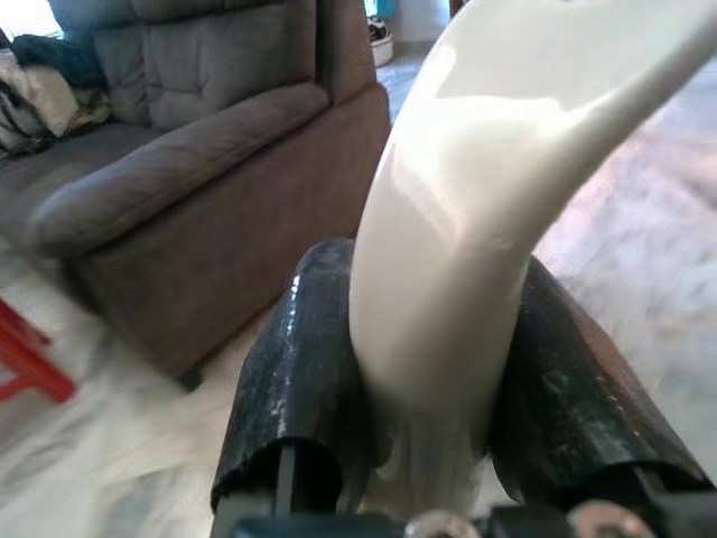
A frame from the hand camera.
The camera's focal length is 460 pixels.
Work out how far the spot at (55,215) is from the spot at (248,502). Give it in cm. approximately 92.7 cm
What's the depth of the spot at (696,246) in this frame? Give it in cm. approximately 113.0 cm
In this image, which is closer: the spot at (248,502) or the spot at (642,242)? the spot at (248,502)
